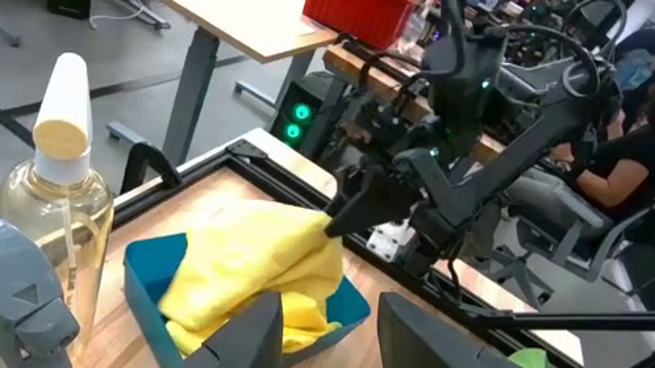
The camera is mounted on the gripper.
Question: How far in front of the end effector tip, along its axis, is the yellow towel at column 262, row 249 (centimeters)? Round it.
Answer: 33

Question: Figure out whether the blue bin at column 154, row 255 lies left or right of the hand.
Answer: left

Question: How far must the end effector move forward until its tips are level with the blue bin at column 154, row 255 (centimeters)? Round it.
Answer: 34

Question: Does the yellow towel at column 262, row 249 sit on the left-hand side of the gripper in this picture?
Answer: Yes

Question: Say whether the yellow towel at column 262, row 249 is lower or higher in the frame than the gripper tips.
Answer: Higher

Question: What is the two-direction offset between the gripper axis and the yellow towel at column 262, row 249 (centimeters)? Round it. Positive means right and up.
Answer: -5, -11

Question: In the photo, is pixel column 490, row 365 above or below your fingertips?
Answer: Below

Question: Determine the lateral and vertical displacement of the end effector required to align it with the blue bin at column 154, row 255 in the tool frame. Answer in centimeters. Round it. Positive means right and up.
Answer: -17, -12

